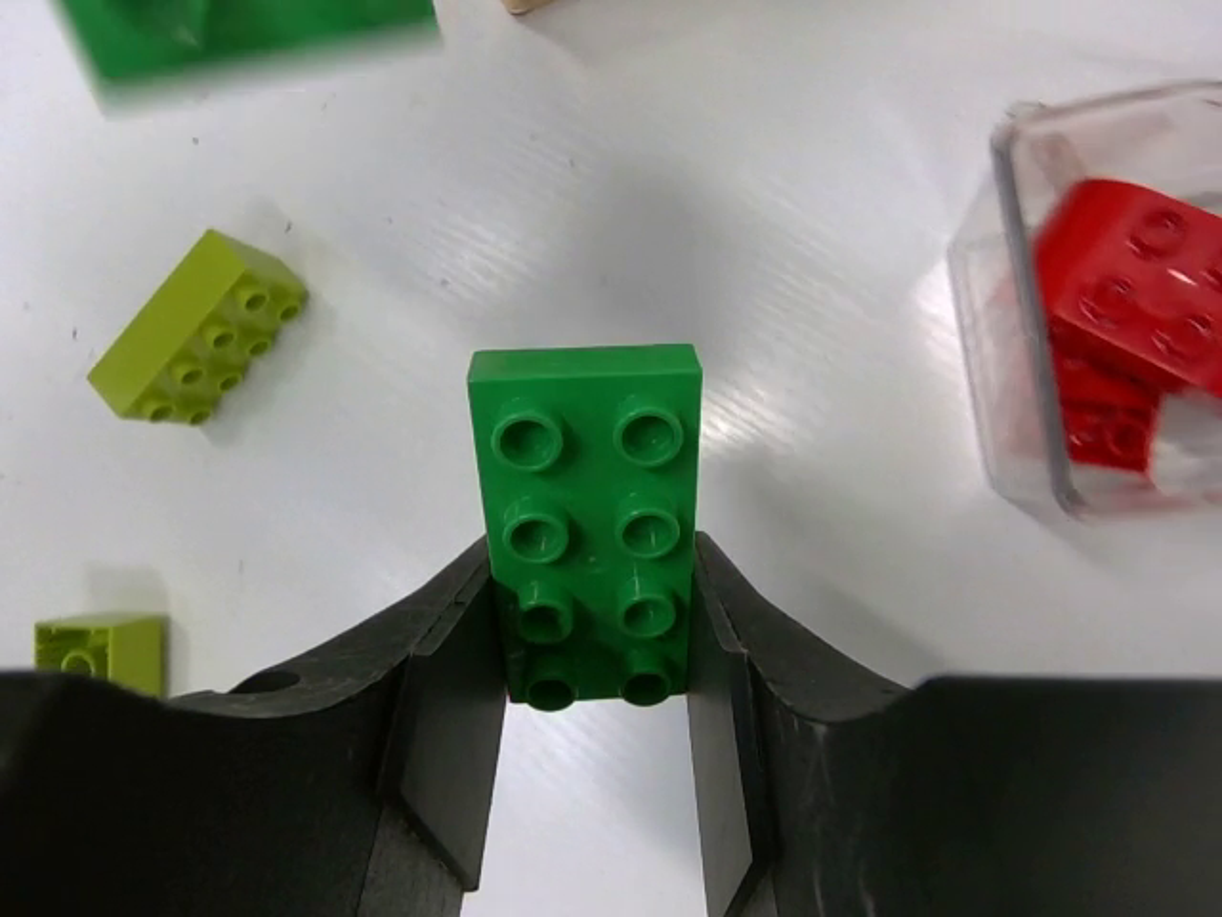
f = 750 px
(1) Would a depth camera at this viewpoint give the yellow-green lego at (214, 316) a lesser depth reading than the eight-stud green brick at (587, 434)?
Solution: No.
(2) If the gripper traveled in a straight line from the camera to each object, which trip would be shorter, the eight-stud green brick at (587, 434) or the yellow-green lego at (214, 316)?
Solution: The eight-stud green brick.
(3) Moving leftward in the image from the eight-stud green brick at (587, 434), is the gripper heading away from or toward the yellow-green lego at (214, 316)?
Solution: Toward.
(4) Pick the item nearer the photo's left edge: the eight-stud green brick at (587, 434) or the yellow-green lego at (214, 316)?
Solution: The yellow-green lego.
